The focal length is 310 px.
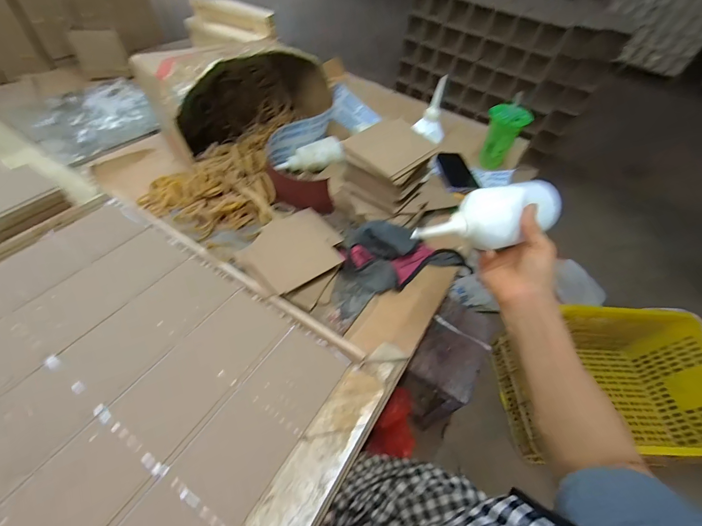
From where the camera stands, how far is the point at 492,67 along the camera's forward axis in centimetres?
158.4

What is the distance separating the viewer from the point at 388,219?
50.3 cm

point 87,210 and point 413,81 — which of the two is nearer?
point 87,210

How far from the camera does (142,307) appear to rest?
0.449 metres

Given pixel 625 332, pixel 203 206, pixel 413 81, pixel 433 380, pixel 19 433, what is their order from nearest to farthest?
pixel 19 433, pixel 203 206, pixel 433 380, pixel 625 332, pixel 413 81

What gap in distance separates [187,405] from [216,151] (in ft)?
1.556

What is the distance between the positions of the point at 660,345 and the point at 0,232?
179.9 centimetres

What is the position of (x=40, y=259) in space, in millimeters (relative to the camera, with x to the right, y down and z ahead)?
(-495, -6, 492)

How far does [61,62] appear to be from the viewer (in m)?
0.872

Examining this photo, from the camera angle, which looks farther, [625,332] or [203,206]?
[625,332]

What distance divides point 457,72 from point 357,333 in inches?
66.48

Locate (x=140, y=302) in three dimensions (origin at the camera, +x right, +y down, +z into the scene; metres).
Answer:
(-0.309, 0.058, 0.453)

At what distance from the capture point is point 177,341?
16.78 inches

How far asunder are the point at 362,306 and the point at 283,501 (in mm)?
261

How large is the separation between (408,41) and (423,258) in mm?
1705

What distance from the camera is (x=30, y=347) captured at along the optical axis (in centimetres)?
39.4

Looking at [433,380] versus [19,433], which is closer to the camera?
[19,433]

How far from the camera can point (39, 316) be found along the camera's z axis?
0.415m

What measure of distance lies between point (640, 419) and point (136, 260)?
1626 mm

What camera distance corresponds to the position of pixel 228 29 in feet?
2.866

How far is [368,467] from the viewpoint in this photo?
424mm

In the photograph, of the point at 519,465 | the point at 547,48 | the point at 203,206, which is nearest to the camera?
the point at 203,206

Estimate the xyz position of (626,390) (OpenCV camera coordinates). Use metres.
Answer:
(1.034, 0.479, 1.159)
